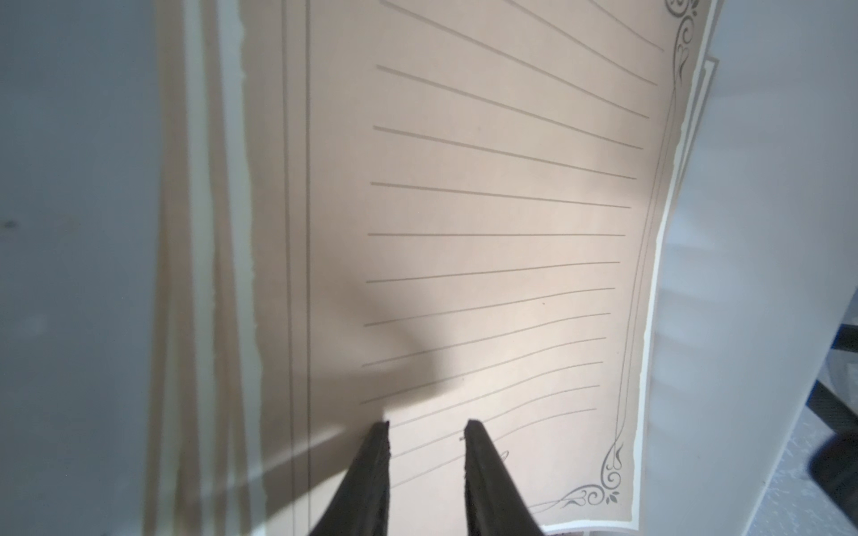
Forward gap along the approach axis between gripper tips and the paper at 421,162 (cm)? 1.9 centimetres
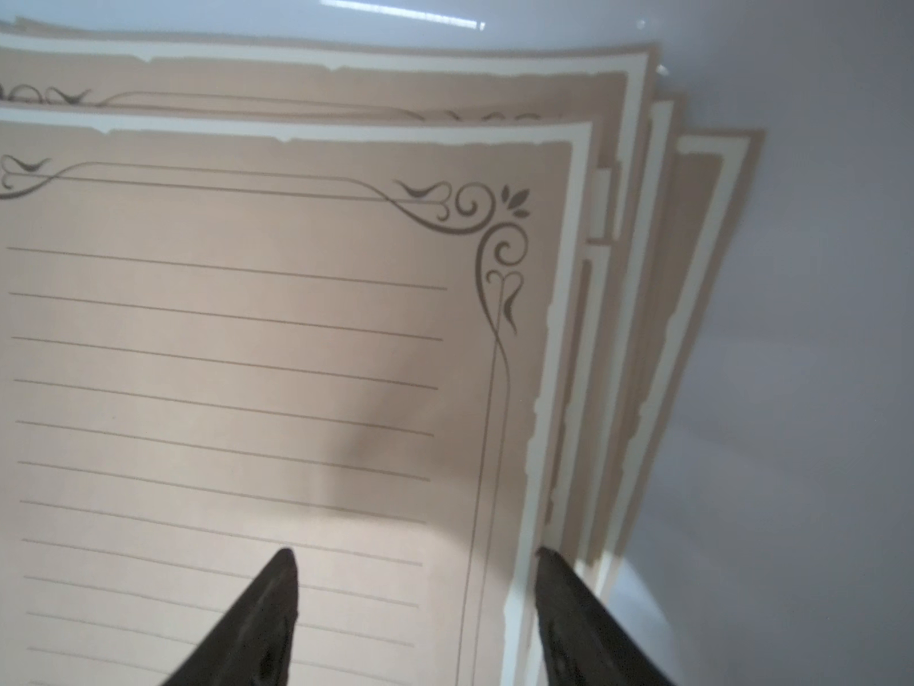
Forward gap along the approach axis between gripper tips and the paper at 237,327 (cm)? 3.2 centimetres
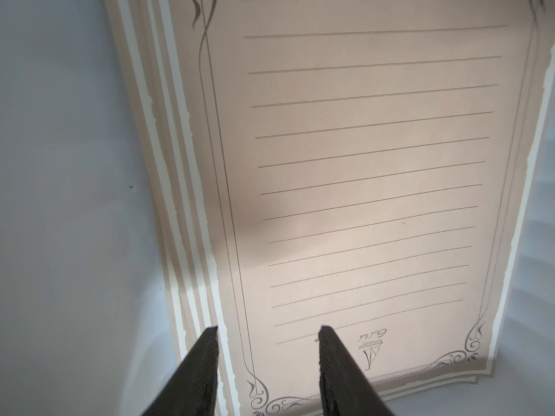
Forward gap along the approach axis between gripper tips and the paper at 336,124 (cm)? 5.0 centimetres
